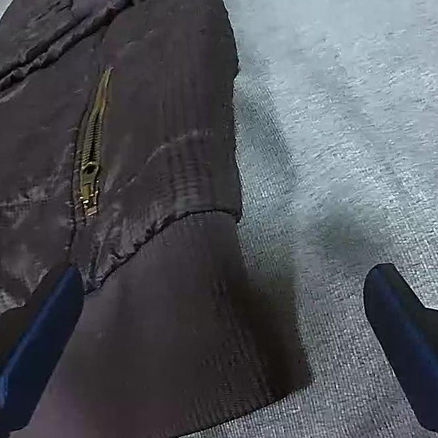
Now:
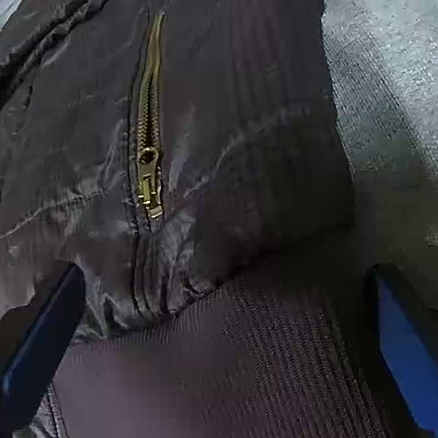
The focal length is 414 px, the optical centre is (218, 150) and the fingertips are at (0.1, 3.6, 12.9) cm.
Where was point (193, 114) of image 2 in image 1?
[129, 138]
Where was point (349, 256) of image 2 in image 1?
[235, 235]
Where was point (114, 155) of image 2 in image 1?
[61, 170]
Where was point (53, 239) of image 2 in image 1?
[2, 232]
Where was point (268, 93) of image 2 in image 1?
[186, 120]
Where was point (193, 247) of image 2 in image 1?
[120, 226]
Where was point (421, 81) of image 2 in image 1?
[298, 120]
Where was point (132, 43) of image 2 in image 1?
[83, 88]
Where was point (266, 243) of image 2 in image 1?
[174, 220]
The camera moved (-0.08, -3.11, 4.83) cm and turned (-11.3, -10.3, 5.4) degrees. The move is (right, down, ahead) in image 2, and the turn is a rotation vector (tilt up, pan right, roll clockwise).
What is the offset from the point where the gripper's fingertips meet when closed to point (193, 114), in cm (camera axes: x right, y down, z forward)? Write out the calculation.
Same point in image 1: (129, 138)
Lens distortion: small
Corrected for the turn = (129, 138) rotated by (11.3, 10.3, -5.4) degrees = (199, 61)
Parallax in y = 61 - 114 = -53 px
Pixels from centre = 61 - 150 = -89 px
Depth = (focal length × move down - pixels from centre × move ahead) / parallax = (414 × (-3.11) - (-89) × 4.83) / (-53) = (-1287.54 - (-429.87)) / (-53) = -857.67 / (-53) = 16.2 cm
Right of the camera = (x - centre x) × depth / focal length = (193 - 218) × 16.2 / 414 = -1.0 cm
Down from the camera = (y - centre y) × depth / focal length = (114 - 150) × 16.2 / 414 = -1.4 cm
Offset = (right, down, depth) - fingertips = (-1.0, -1.4, 16.2) - (0.1, 3.6, 12.9) = (-1.1, -5.0, 3.3) cm
Between the fingers? no
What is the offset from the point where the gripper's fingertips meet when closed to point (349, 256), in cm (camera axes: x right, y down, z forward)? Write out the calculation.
Same point in image 1: (235, 235)
Lens distortion: large, but it has little effect on this depth
Corrected for the turn = (235, 235) rotated by (11.3, 10.3, -5.4) degrees = (314, 148)
Parallax in y = 148 - 256 = -108 px
Pixels from centre = 148 - 150 = -2 px
Depth = (focal length × move down - pixels from centre × move ahead) / parallax = (414 × (-3.11) - (-2) × 4.83) / (-108) = (-1287.54 - (-9.66)) / (-108) = -1277.88 / (-108) = 11.8 cm
Right of the camera ≈ 4.0 cm
Down from the camera ≈ 3.2 cm
Offset = (right, down, depth) - fingertips = (4.0, 3.2, 11.8) - (0.1, 3.6, 12.9) = (3.9, -0.4, -1.1) cm
Between the fingers? maybe
